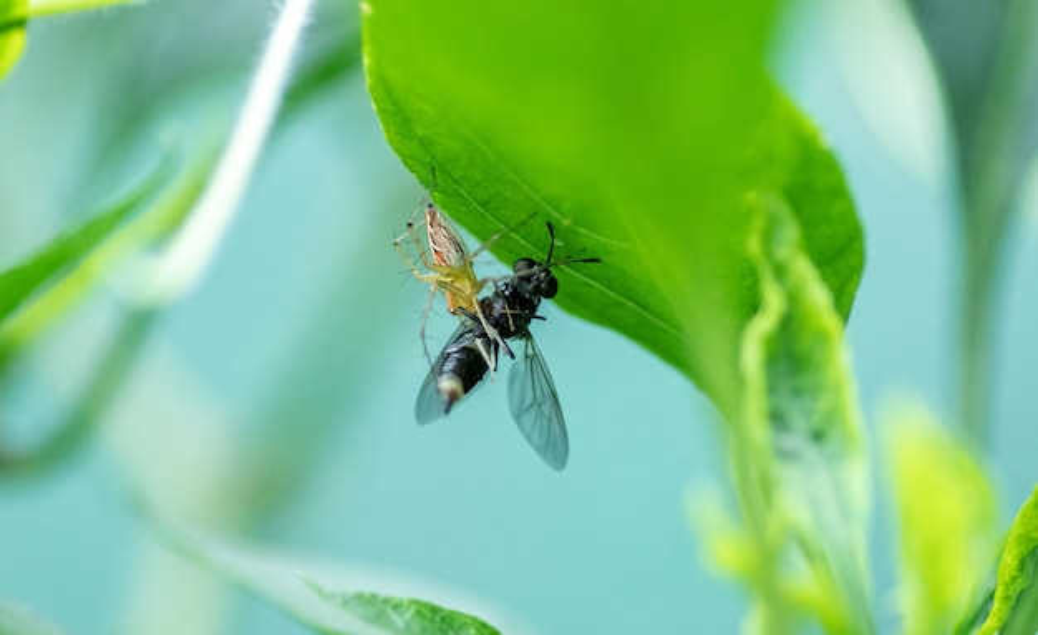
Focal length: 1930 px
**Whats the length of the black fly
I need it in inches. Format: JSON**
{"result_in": 0.7}

